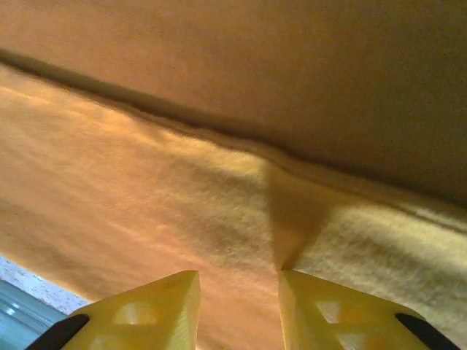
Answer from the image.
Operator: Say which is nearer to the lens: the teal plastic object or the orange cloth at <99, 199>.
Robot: The orange cloth.
